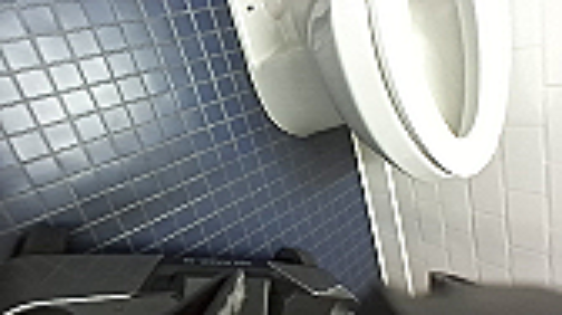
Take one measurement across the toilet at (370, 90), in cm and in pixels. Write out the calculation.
True size ≈ 54.2 cm
Opposite edges: (255, 90), (506, 90)
Size in the image = 506 − 255 = 251 px
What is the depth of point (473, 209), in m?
0.77
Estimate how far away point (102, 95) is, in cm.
61.5
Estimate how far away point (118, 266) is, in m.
0.46
